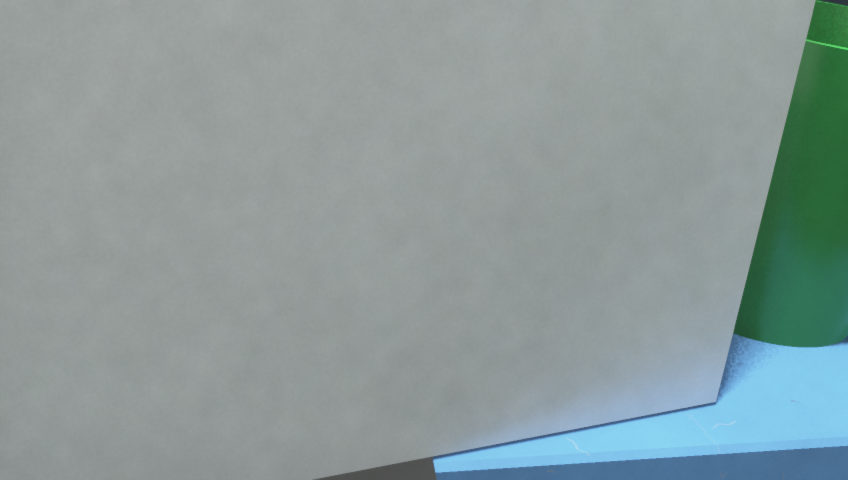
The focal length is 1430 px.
Q1. Which of point <82, 206> and point <642, 271> is the camera farther from?
A1. point <642, 271>

Q2. Which of point <319, 424> and point <275, 51> is the camera farther from?
A2. point <319, 424>

Q3. Which of point <820, 171> and point <162, 421> is the camera farther from?
A3. point <820, 171>

